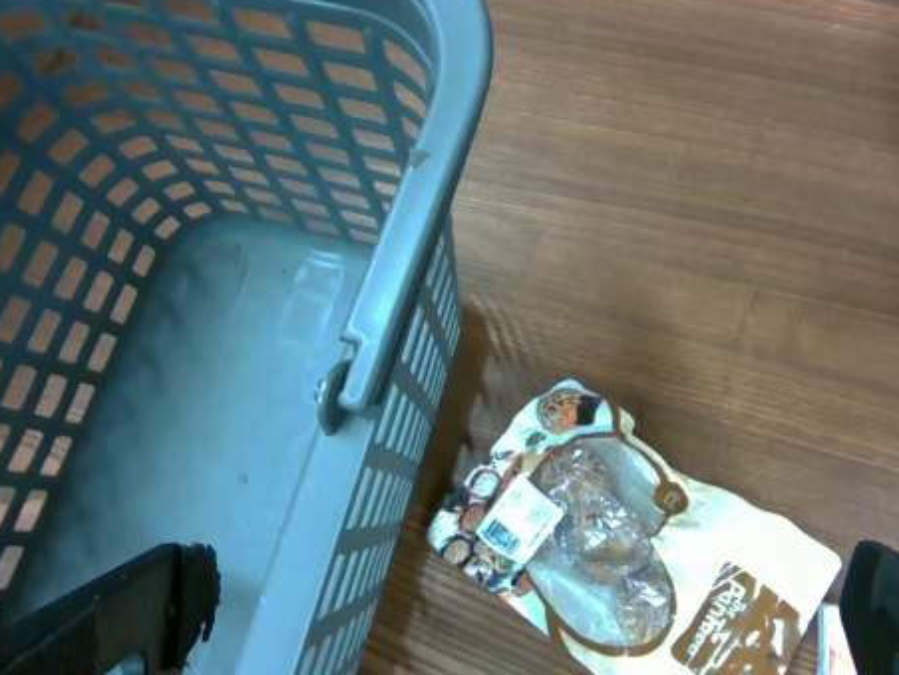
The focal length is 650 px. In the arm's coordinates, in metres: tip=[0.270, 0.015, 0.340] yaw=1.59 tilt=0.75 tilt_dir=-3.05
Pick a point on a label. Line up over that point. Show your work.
Label: pixel (524, 516)
Going straight down, the gripper lands at: (550, 553)
Gap right in the image ≈ -0.018 m
Gap up in the image ≈ 0.022 m
Image right, in the arm's axes = (cos(yaw), sin(yaw)) = (cos(1.59), sin(1.59)) = (-0.019, 1.000)
Image up, in the arm's axes = (-sin(yaw), cos(yaw)) = (-1.000, -0.019)
Move = gap right × image right + gap up × image up = -0.018 × (-0.019, 1.000) + 0.022 × (-1.000, -0.019) = (-0.022, -0.018) m
New position = tip + move = (0.270, 0.015) + (-0.022, -0.018) = (0.248, -0.003) m
Distance to move = √((-0.022)² + (-0.018)²) = 0.028 m
Lined up before the move (within 0.02 m)? 0.028 ≥ 0.02, so no
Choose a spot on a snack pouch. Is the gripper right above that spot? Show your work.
Snack pouch: pixel (669, 580)
Going straight down, the gripper lands at: (550, 553)
Gap right in the image ≈ 0.074 m
Gap up in the image ≈ -0.015 m
Image right, in the arm's axes = (cos(yaw), sin(yaw)) = (cos(1.59), sin(1.59)) = (-0.019, 1.000)
Image up, in the arm's axes = (-sin(yaw), cos(yaw)) = (-1.000, -0.019)
Move = gap right × image right + gap up × image up = 0.074 × (-0.019, 1.000) + (-0.015) × (-1.000, -0.019) = (0.014, 0.074) m
New position = tip + move = (0.270, 0.015) + (0.014, 0.074) = (0.284, 0.089) m
Distance to move = √(0.014² + 0.074²) = 0.075 m
Lined up (within 0.02 m)? 0.075 ≥ 0.02, so no
